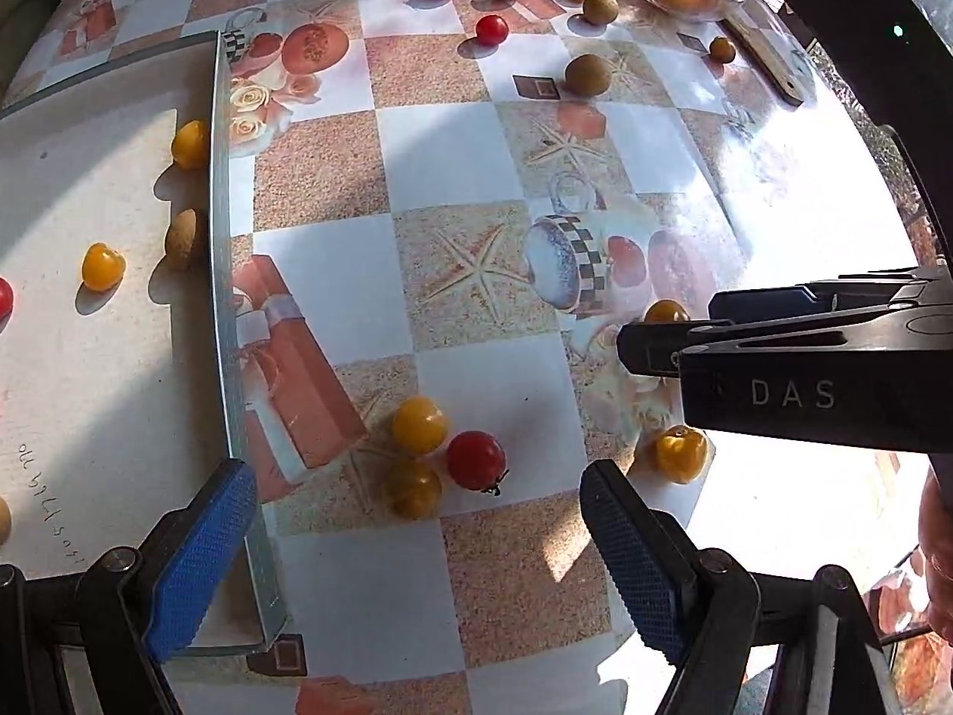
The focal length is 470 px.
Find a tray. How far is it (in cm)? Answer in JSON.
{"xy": [117, 395], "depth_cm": 16.9}
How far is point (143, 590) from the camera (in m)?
0.06
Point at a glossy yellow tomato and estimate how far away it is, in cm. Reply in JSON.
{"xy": [683, 446], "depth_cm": 16.0}
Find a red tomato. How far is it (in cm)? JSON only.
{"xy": [478, 466], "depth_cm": 15.7}
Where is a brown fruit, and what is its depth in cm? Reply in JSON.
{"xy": [586, 75], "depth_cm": 21.5}
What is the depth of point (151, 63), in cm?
19.9
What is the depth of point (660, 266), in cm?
20.2
